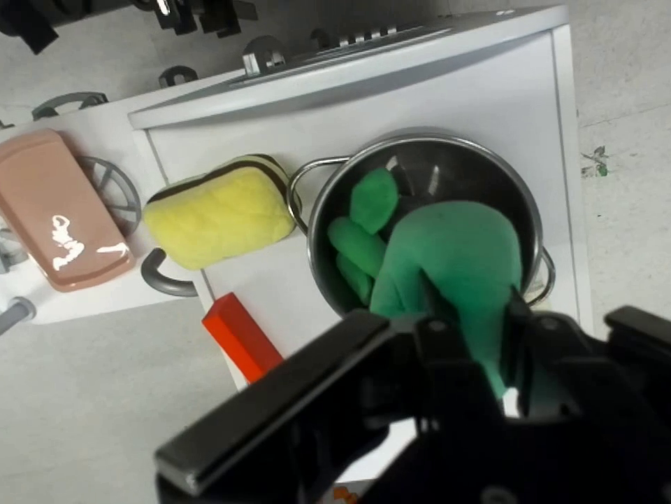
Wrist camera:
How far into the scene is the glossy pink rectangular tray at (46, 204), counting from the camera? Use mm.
Close to 755 mm.

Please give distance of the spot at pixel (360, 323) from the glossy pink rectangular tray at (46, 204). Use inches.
About 29.7 in, straight-line.

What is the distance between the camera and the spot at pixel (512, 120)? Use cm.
About 28.1 cm from the camera.

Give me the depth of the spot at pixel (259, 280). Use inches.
The depth is 13.8 in.

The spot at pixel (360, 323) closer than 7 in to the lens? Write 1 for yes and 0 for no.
1

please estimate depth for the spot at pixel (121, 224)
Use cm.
Roughly 77.0 cm from the viewpoint.

